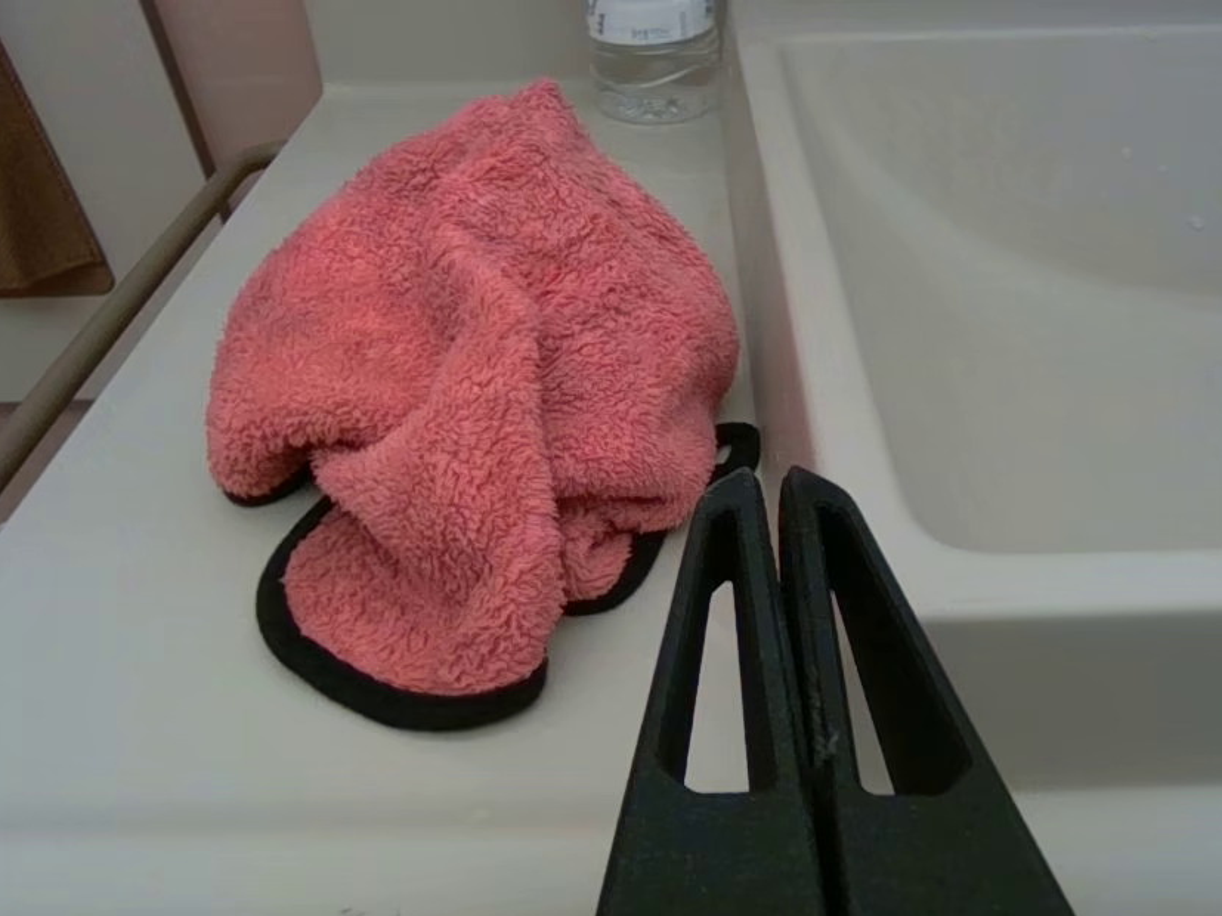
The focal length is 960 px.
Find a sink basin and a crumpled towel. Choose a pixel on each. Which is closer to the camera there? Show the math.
Sink basin: at (1144, 384), depth ≈ 41.8 cm
Crumpled towel: at (464, 384), depth ≈ 20.9 cm
Comparison: 20.9 < 41.8
Answer: crumpled towel
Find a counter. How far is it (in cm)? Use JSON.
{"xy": [110, 767], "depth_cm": 20.9}
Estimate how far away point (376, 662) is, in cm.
22.2
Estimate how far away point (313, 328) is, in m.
0.24
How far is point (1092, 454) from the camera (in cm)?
38.0
